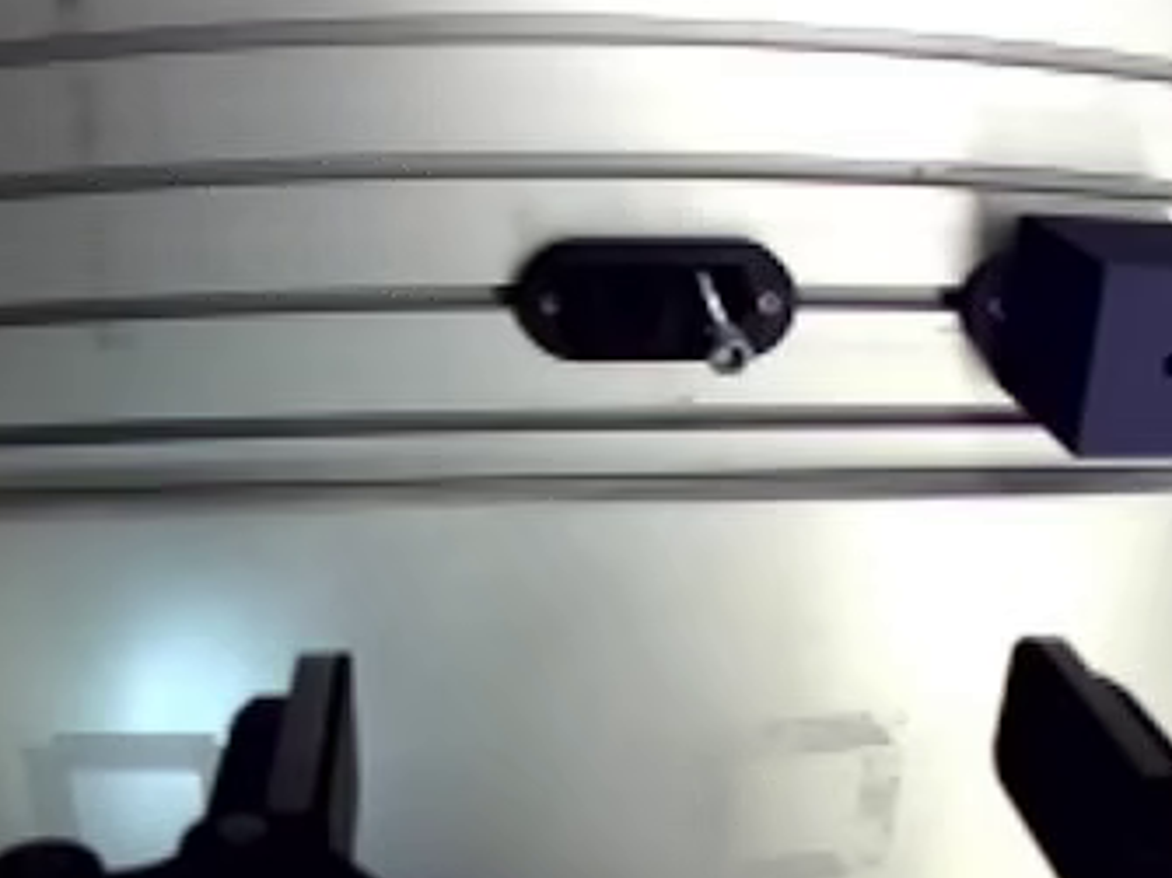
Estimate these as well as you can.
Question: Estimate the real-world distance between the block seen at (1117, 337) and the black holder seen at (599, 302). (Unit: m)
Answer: Approx. 0.190 meters

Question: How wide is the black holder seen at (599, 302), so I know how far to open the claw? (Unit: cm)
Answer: Approx. 4.5 centimeters

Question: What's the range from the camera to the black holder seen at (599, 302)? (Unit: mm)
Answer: Approx. 478 millimeters

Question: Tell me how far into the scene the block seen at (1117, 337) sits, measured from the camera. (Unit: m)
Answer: Approx. 0.432 meters

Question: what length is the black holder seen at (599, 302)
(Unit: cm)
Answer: Approx. 10.9 centimeters

